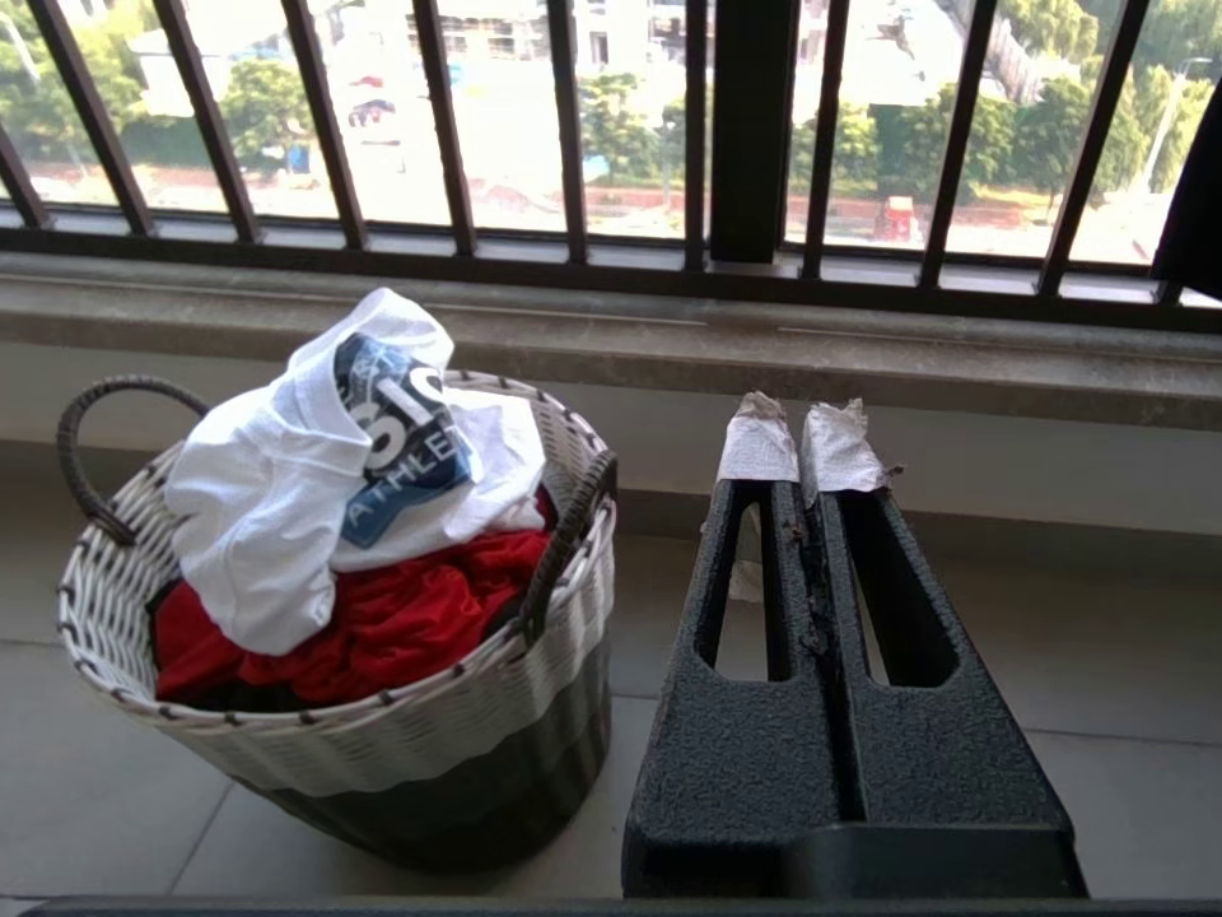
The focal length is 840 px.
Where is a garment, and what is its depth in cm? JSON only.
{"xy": [350, 466], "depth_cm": 50.6}
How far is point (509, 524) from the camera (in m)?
0.596
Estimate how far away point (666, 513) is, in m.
1.017
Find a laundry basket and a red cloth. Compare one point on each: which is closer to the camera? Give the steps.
Laundry basket: pixel (435, 772), depth ≈ 56.4 cm
Red cloth: pixel (413, 609), depth ≈ 51.0 cm
Comparison: 51.0 < 56.4
Closer to the camera: red cloth
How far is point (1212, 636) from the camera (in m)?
0.930
